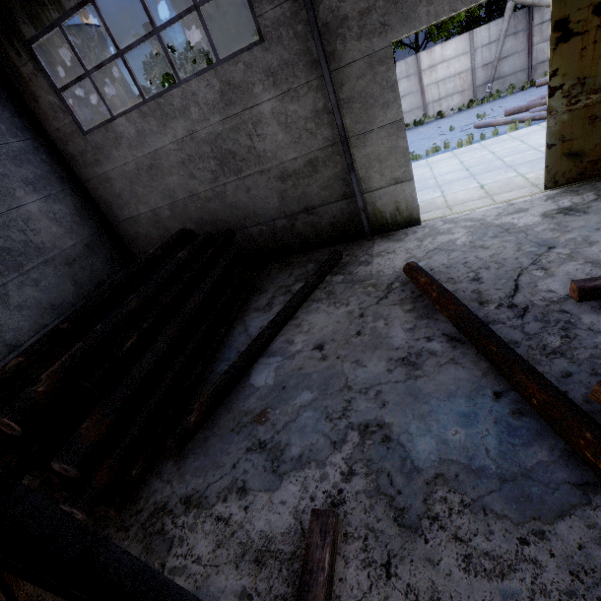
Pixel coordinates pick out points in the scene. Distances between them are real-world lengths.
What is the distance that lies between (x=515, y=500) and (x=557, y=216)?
19.2ft

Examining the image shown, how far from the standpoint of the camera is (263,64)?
6.83 m

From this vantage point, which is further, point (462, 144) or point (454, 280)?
point (462, 144)

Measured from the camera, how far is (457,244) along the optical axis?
667cm

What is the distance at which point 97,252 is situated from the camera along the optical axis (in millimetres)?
9730

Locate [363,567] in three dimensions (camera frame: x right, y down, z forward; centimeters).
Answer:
(57, 239, 281)

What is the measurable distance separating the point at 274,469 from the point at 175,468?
1.56m

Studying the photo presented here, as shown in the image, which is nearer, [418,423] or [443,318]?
[418,423]

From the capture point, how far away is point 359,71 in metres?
6.54

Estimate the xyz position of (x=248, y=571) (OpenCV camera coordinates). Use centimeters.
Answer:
(-50, 267, 310)

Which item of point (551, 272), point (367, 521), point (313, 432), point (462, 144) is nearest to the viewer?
point (367, 521)

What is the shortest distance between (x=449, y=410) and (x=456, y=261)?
3477 mm

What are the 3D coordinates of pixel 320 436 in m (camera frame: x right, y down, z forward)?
(0.27, 1.76, 4.05)

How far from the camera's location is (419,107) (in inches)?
807

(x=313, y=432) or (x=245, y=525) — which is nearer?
(x=245, y=525)

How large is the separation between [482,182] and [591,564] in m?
9.29

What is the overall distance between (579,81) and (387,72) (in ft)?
12.1

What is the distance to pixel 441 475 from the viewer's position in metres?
3.18

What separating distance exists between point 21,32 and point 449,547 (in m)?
12.4

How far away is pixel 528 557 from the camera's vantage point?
2.48 meters

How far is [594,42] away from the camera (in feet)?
18.7

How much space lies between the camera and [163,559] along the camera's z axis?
350 cm

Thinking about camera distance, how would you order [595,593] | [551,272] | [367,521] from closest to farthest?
[595,593]
[367,521]
[551,272]
